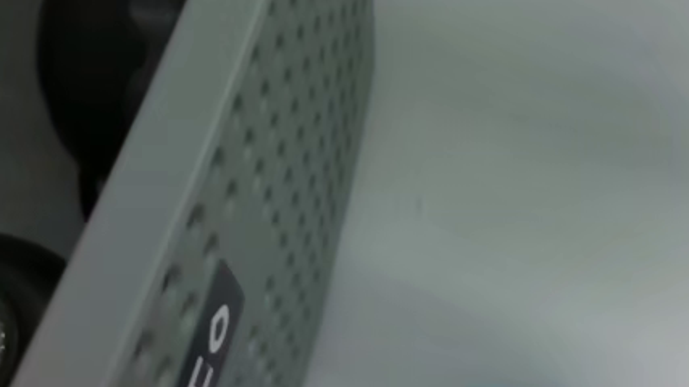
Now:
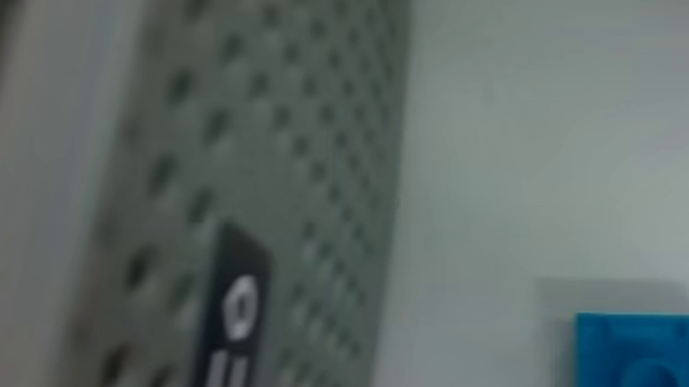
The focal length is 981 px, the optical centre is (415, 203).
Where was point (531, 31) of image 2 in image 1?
[460, 156]
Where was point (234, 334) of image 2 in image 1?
[211, 348]
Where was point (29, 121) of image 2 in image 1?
[141, 168]
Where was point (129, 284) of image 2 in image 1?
[163, 288]
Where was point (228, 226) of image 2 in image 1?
[221, 265]
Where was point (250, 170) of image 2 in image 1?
[242, 227]
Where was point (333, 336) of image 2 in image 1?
[270, 375]
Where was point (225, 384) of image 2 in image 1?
[199, 384]
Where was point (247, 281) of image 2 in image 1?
[226, 309]
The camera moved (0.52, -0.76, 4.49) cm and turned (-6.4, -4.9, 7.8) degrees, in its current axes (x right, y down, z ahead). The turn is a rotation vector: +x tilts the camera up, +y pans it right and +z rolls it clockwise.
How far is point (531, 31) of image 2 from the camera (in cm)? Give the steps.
Same point in image 1: (460, 156)
Lens distortion: small
Without the rotation = (460, 156) rotated by (6.4, 4.9, -7.8) degrees = (531, 33)
Shift in y = 33 − 31 = 2 px, too small to triangulate
Depth by eye ≈ 25.0 cm
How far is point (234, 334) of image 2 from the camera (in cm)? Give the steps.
Same point in image 1: (211, 348)
Lens distortion: small
Without the rotation = (211, 348) rotated by (6.4, 4.9, -7.8) degrees = (312, 256)
Shift in x = 312 − 234 = 78 px
Pixels from centre = 312 − 415 = -103 px
Depth = (focal length × move right − pixels from centre × move ahead) / shift = (981 × 0.52 − (-103) × 4.49) / 78 = (510.12 − (-462.47)) / 78 = 972.59 / 78 = 12.5 cm
